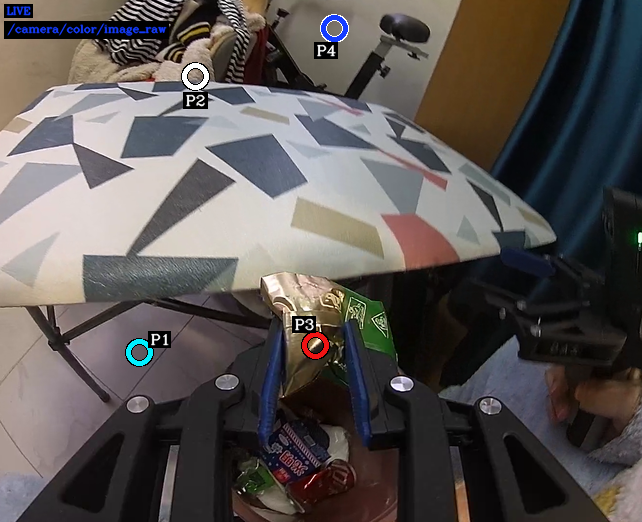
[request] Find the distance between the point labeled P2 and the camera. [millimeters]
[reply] 617 mm
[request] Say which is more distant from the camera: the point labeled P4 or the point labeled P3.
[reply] the point labeled P4
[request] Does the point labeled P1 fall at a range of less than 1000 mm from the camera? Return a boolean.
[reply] true
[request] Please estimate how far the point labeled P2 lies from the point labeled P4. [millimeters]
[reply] 929 mm
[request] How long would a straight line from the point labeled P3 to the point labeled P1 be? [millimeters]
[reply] 641 mm
